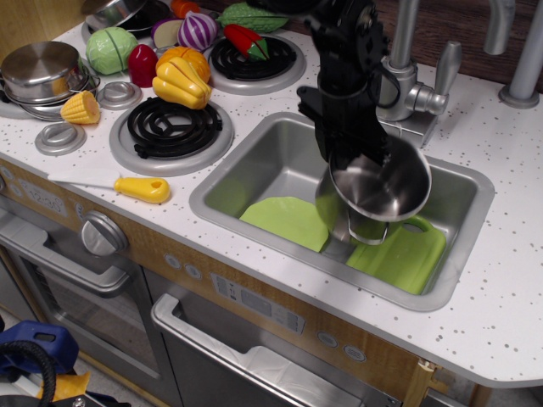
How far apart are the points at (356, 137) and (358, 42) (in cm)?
10.8
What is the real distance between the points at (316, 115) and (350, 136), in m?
0.04
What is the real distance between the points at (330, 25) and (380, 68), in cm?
11.7
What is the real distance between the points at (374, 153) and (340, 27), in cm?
15.0
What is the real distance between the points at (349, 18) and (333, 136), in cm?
17.2
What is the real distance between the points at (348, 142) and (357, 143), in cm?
0.9
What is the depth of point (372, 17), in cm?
35.0
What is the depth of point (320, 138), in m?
0.48
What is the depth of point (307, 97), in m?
0.46
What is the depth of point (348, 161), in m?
0.47
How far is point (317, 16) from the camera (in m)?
0.30
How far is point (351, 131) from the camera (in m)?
0.44
